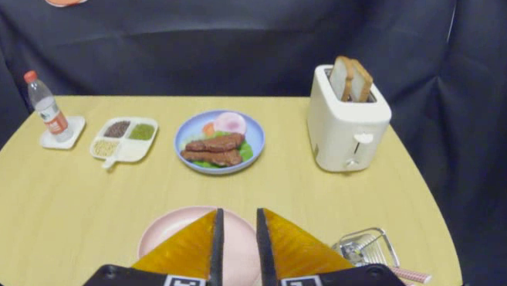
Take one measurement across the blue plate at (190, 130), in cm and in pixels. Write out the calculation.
Actual span: about 20.0 cm
Opposite edges: (174, 142), (264, 142)
Span in pixels = 264 - 174 = 90 px
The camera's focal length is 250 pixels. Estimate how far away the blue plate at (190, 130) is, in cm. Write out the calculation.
Distance = focal length * actual span / span in pixels = 250 * 20.0 / 90 = 55.6 cm
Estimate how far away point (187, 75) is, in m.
0.779
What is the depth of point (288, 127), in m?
0.612
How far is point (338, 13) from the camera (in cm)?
68.1
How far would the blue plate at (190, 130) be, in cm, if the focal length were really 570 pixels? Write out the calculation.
Distance = focal length * actual span / span in pixels = 570 * 20.0 / 90 = 126.7 cm
